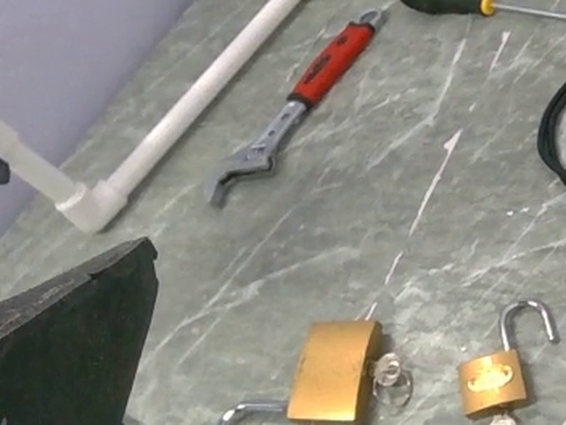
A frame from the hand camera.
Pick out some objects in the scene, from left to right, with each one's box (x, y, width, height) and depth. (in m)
- red adjustable wrench: [207, 10, 179, 196], 0.658 m
- brass padlock: [458, 299, 100, 120], 0.389 m

